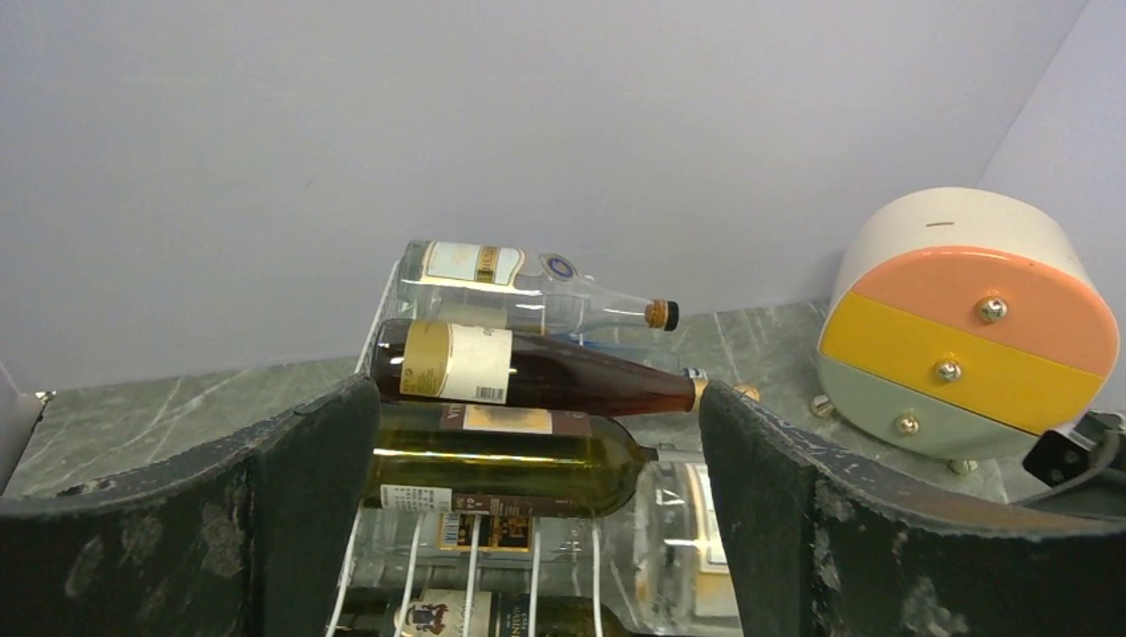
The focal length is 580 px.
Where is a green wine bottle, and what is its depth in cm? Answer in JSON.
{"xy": [470, 458], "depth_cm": 37.3}
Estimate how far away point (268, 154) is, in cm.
52.5
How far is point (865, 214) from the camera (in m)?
0.777
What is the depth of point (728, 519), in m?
0.123
